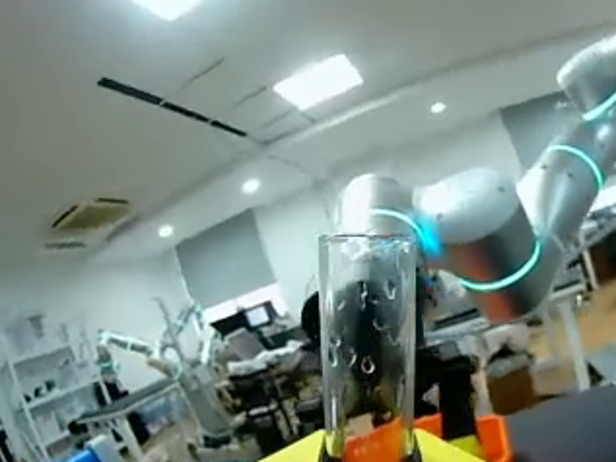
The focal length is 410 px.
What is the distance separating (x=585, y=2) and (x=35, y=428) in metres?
6.586

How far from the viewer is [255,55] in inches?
99.71

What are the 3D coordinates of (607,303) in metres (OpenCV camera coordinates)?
(2.907, 0.648, 3.225)

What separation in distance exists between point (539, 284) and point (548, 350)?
297.5cm

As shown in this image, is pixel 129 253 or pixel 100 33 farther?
pixel 129 253

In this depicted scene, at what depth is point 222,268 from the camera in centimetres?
612.5

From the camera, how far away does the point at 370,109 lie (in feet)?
12.425

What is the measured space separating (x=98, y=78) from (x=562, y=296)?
2648mm

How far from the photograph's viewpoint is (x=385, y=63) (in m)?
3.150

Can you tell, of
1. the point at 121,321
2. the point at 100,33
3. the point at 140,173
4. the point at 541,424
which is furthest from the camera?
the point at 121,321

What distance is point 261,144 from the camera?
4026mm

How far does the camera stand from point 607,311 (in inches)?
118.25

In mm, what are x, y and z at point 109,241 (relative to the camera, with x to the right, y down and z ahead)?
(-2441, 70, 4665)

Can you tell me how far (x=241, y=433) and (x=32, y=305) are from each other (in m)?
3.248

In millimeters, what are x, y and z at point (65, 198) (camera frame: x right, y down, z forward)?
(-2235, -352, 3316)

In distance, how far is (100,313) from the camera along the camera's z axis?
16.138 ft

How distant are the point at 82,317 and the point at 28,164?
108.62 inches

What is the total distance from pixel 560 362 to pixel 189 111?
3266 millimetres

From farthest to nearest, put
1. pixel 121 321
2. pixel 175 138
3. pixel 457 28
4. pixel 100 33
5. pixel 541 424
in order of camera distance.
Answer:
pixel 121 321, pixel 175 138, pixel 457 28, pixel 100 33, pixel 541 424

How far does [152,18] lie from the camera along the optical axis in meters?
1.836

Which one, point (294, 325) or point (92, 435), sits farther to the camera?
point (294, 325)

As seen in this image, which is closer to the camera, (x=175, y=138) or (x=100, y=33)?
(x=100, y=33)

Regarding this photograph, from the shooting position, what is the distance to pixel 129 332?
5.189 meters
